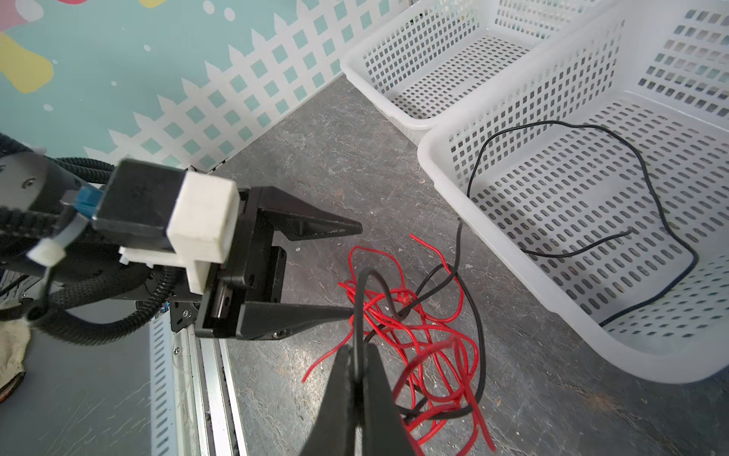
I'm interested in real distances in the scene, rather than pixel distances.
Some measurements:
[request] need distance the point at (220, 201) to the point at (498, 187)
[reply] 34.8 centimeters
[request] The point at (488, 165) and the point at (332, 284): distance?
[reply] 26.8 centimeters
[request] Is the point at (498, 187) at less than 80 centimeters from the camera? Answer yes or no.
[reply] yes
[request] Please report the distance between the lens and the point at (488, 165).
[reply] 35.3 centimeters
